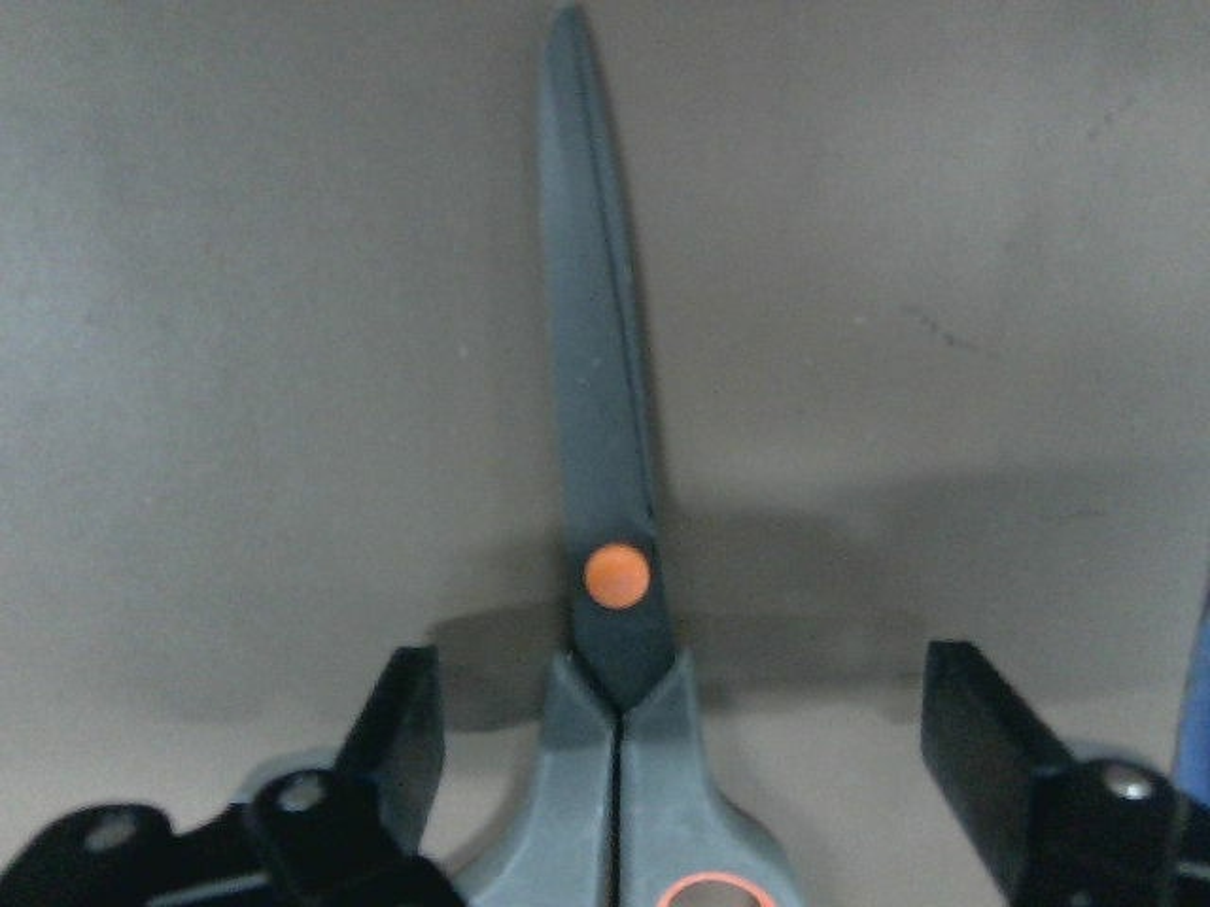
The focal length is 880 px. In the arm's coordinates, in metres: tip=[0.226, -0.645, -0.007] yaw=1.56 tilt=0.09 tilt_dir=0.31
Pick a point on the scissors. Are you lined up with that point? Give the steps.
Scissors: pixel (624, 822)
Where the gripper would land: (684, 665)
Gap right in the image ≈ -0.012 m
Gap up in the image ≈ -0.016 m
Image right, in the arm's axes = (cos(yaw), sin(yaw)) = (cos(1.56), sin(1.56)) = (0.011, 1.000)
Image up, in the arm's axes = (-sin(yaw), cos(yaw)) = (-1.000, 0.011)
Move = gap right × image right + gap up × image up = -0.012 × (0.011, 1.000) + (-0.016) × (-1.000, 0.011) = (0.016, -0.012) m
New position = tip + move = (0.226, -0.645) + (0.016, -0.012) = (0.242, -0.657) m
Distance to move = √(0.016² + (-0.012)²) = 0.02000 m
Lined up (within 0.02 m)? 0.02000 ≥ 0.02, so no
